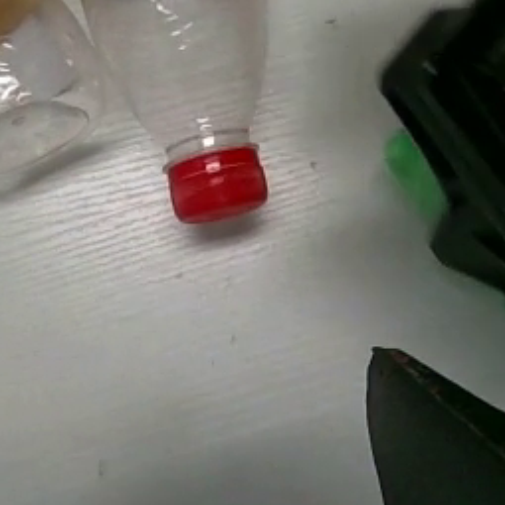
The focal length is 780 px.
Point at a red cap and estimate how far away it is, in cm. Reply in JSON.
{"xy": [216, 185], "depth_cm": 25.3}
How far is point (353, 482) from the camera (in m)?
0.28
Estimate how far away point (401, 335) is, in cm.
28.4
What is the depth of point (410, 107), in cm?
15.6
